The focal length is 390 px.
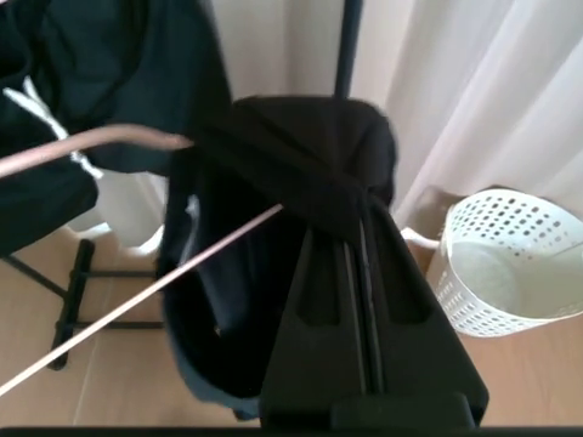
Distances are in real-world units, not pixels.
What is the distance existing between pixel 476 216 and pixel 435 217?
0.13 metres

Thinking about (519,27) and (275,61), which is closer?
(519,27)

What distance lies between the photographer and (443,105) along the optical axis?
2.482 feet

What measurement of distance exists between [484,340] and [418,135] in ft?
2.46

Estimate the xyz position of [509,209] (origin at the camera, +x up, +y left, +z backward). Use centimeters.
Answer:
(2.8, -66.6, -115.9)

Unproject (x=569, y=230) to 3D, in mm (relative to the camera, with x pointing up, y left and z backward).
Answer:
(-33, -793, -1071)

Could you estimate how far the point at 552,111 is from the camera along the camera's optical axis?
2.552ft

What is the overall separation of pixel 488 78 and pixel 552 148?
0.33 m

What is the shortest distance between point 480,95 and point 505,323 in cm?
60.7

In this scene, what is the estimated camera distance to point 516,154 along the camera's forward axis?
3.017 feet

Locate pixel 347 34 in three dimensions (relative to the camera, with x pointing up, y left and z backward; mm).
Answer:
(192, -60, -408)

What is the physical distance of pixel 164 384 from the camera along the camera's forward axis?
1.17m

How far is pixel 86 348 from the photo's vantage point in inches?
48.17

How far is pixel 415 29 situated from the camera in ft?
2.24

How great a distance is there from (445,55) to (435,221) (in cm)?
67.4

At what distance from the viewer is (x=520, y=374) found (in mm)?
1166

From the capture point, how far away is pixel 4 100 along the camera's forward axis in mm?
426

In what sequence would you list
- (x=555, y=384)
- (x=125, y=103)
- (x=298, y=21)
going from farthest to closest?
(x=555, y=384) → (x=298, y=21) → (x=125, y=103)

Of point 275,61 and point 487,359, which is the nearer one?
point 275,61

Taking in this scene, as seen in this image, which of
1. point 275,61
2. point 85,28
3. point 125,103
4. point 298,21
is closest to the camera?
point 85,28

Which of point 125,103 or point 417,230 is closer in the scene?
point 125,103

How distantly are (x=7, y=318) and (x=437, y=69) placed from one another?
1390 millimetres

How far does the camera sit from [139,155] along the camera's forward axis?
2.085 feet
